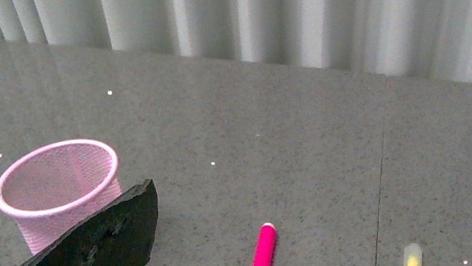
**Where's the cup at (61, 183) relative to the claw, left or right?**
Left.

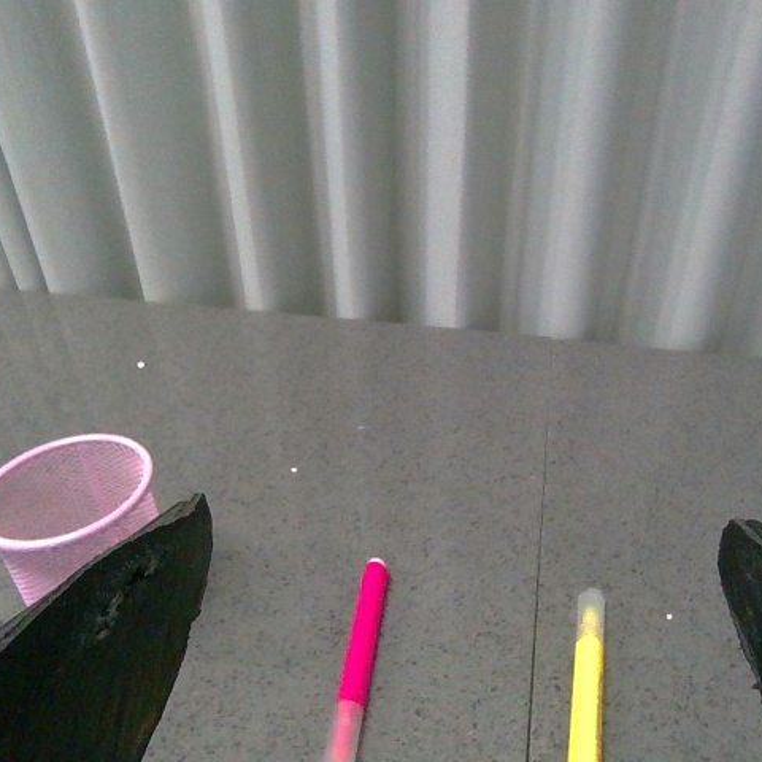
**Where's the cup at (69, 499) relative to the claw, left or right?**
Left.

